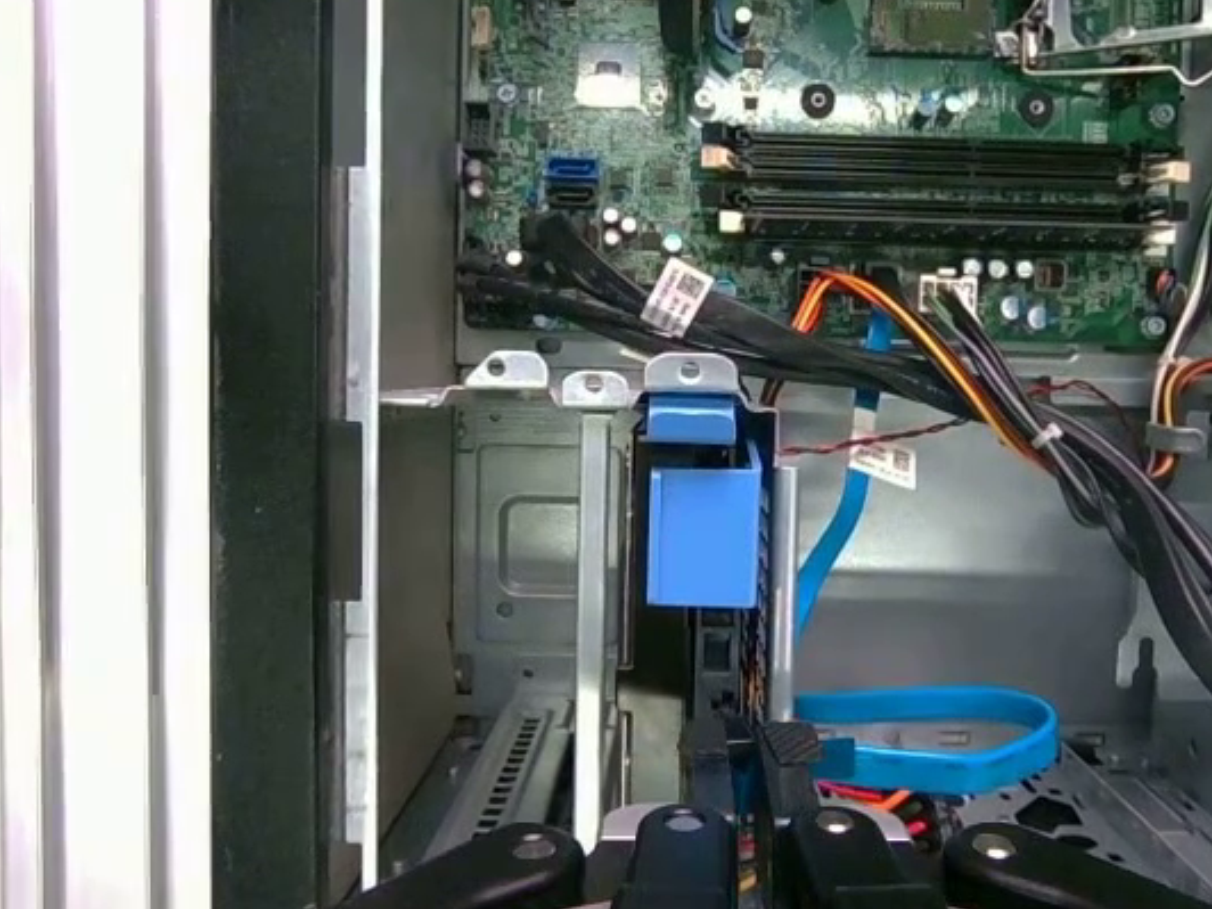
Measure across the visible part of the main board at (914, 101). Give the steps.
True size ~ 24.4 cm
Edges: (468, 98), (1179, 103)
Apparent size = sqrt((1179 - 468)**2 + (103 - 98)**2) = 711 px
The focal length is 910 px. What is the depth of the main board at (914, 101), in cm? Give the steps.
Depth = focal length * true size / apparent size = 910 * 24.4 / 711 = 31.2 cm
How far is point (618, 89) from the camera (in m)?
0.307
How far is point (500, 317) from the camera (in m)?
0.307
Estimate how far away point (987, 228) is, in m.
0.294
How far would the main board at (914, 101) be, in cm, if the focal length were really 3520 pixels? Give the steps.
Depth = focal length * true size / apparent size = 3520 * 24.4 / 711 = 120.8 cm
